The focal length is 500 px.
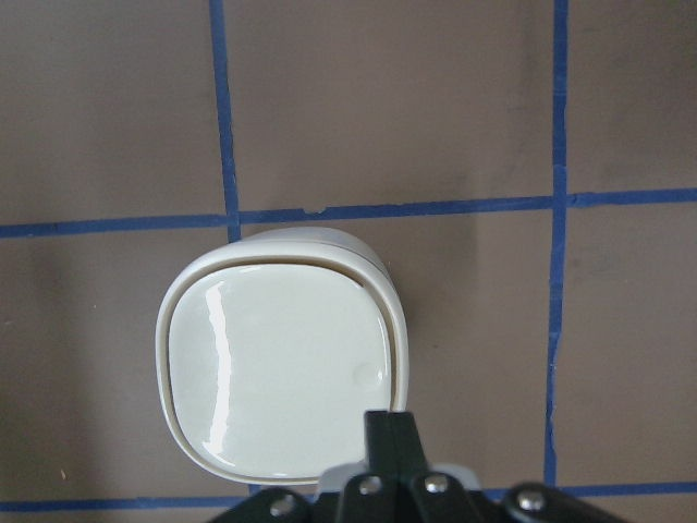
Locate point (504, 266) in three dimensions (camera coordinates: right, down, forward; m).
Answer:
(0.114, 0.006, 0.382)

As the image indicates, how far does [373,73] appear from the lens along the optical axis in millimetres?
360

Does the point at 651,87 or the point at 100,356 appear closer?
the point at 651,87

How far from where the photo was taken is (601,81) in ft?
1.170

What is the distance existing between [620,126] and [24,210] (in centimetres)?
44.9

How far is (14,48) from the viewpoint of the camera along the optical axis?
0.362 m

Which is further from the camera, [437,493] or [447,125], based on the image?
[447,125]

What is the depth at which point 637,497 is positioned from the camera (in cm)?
41.3

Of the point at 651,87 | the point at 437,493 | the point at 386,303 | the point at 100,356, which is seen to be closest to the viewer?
the point at 437,493

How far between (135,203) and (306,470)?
0.781 ft

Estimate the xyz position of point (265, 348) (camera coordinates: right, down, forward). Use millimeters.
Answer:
(-45, 46, 255)

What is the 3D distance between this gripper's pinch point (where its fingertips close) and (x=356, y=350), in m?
0.096

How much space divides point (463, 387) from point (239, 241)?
21.0 cm

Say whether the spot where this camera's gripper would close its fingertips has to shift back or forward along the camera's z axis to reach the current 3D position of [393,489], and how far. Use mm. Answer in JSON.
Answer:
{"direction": "back", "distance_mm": 47}

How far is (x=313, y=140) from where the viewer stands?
370 mm

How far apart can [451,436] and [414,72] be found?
28.3cm

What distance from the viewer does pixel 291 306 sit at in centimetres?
25.0

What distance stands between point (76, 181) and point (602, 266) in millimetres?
402

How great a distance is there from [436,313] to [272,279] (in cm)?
18.0

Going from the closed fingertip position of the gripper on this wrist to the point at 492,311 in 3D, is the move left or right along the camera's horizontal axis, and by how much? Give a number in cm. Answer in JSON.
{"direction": "right", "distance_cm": 9.5}

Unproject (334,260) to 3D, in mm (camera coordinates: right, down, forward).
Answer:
(-10, 1, 246)

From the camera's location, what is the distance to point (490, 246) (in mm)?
380

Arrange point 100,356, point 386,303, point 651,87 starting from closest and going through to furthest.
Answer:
point 386,303 → point 651,87 → point 100,356

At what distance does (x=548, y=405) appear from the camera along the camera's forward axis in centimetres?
40.1

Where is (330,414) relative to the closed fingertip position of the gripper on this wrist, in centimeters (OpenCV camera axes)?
(-2.3, 2.1, 10.1)

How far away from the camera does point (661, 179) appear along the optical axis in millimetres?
367

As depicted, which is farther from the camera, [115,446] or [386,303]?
[115,446]
